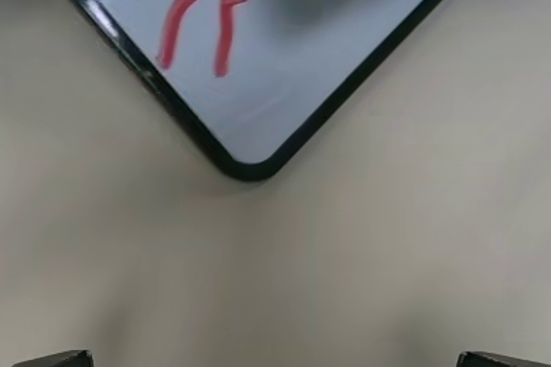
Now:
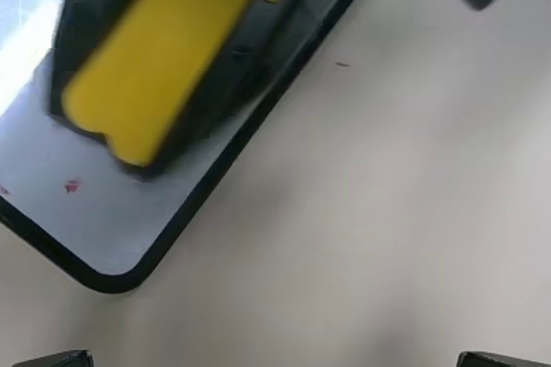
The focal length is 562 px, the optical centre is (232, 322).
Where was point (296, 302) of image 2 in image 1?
[421, 214]
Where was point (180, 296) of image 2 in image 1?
[305, 195]
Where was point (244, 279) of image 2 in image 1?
[370, 187]
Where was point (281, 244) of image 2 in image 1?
[411, 158]
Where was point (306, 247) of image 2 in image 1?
[436, 163]
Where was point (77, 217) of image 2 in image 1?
[221, 100]
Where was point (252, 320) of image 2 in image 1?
[375, 226]
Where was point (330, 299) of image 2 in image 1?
[455, 215]
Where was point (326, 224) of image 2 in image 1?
[459, 144]
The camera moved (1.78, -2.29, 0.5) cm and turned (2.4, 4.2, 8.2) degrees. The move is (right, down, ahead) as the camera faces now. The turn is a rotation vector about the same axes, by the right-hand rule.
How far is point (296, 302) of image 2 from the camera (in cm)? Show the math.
In image 1: (421, 214)
Lens distortion: small
Without the rotation = (421, 214) rotated by (-2.4, -4.2, -8.2) degrees = (360, 218)
Shift in y = 218 - 302 = -84 px
Pixels from centre = 218 - 322 = -104 px
Depth = (focal length * move down - pixels from centre * move ahead) / shift = (562 * (-2.29) - (-104) * 0.5) / (-84) = (-1286.98 - (-52)) / (-84) = -1234.98 / (-84) = 14.7 cm
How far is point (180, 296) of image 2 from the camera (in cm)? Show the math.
In image 1: (305, 195)
Lens distortion: small
Without the rotation = (305, 195) rotated by (-2.4, -4.2, -8.2) degrees = (246, 214)
Shift in y = 214 - 296 = -82 px
Pixels from centre = 214 - 322 = -108 px
Depth = (focal length * move down - pixels from centre * move ahead) / shift = (562 * (-2.29) - (-108) * 0.5) / (-82) = (-1286.98 - (-54)) / (-82) = -1232.98 / (-82) = 15.0 cm
